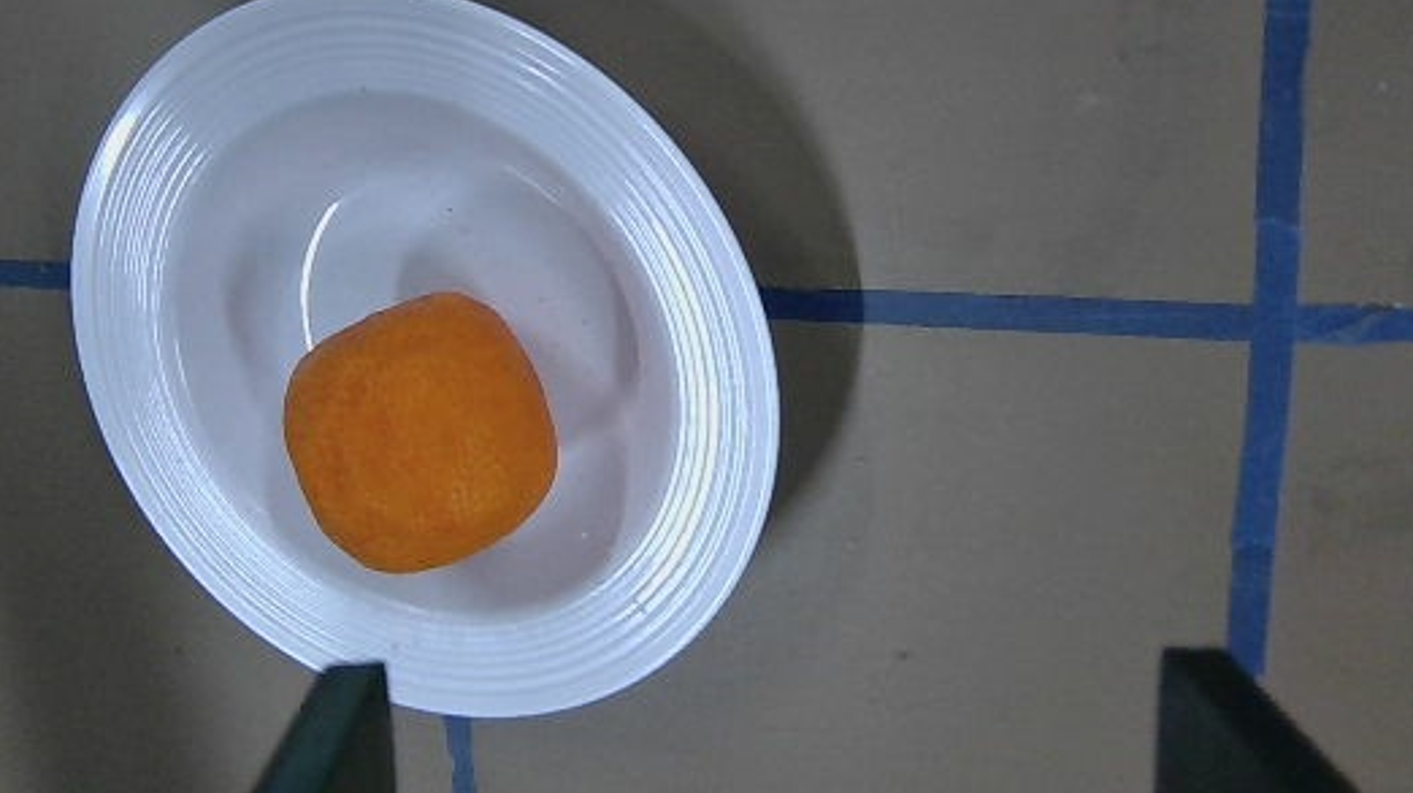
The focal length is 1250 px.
Which of these is tinier in real life, the orange located at (418, 431) or the white round plate located at (347, 150)?
[A] the white round plate
[B] the orange
B
Up or down: where is the orange located at (418, 431) in the image relative to the white round plate located at (347, 150)?
[A] down
[B] up
A
